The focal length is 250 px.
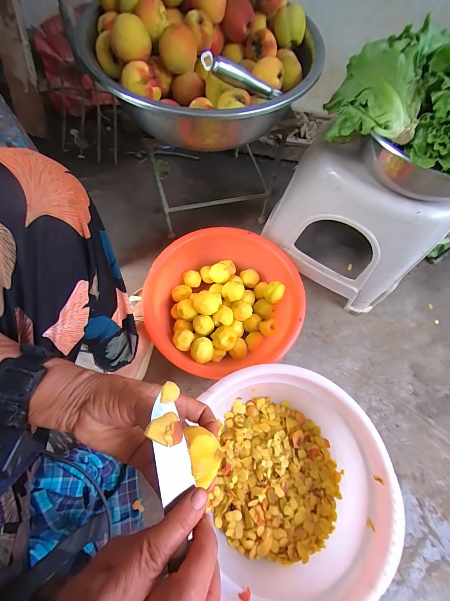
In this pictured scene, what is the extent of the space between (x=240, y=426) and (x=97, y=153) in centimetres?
93.5

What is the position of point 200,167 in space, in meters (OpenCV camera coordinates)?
(-0.085, -0.464, 0.884)

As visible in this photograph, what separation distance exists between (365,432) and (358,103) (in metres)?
0.539

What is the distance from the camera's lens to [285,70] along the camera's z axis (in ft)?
1.251

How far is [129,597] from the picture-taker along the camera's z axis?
0.151 meters

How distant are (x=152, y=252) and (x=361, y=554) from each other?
0.759 meters

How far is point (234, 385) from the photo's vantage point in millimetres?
486

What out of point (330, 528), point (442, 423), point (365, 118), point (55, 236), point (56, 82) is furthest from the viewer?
point (56, 82)

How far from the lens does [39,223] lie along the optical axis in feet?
0.793

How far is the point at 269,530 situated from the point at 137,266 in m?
0.656

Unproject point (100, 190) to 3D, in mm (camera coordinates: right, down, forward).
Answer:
(-388, -342, 786)

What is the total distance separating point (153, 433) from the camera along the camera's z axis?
0.637 ft

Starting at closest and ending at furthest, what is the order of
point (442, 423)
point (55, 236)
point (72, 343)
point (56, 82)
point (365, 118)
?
1. point (55, 236)
2. point (72, 343)
3. point (365, 118)
4. point (442, 423)
5. point (56, 82)

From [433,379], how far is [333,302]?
294 millimetres

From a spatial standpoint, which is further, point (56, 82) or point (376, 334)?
point (56, 82)

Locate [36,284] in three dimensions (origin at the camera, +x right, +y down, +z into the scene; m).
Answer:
(-0.196, -0.016, 0.263)

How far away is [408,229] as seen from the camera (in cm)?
45.3

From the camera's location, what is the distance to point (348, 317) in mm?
684

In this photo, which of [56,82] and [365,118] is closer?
[365,118]

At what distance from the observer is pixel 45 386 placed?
228 mm

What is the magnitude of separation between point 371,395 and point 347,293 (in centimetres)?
25.1

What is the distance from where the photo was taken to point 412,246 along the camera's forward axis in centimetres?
48.3

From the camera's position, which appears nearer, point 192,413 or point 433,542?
point 192,413
